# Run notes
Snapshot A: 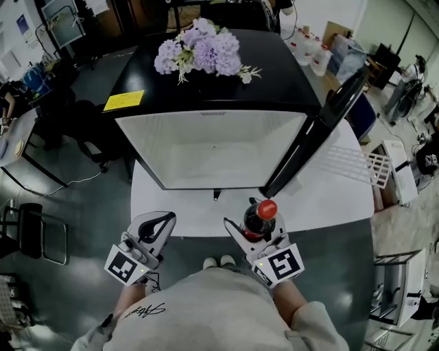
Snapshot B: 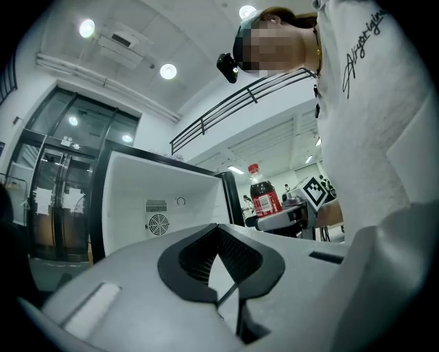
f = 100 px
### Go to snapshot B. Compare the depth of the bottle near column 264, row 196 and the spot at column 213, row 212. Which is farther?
The spot at column 213, row 212 is the farther one.

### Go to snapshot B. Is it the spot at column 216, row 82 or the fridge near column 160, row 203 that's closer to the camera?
The fridge near column 160, row 203 sits closer.

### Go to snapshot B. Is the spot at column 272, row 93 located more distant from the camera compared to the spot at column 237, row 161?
no

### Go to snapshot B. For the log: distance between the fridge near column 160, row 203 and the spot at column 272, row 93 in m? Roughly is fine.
Close to 2.7 m.

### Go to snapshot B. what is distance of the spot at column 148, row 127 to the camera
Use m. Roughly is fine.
Somewhere near 3.0 m.

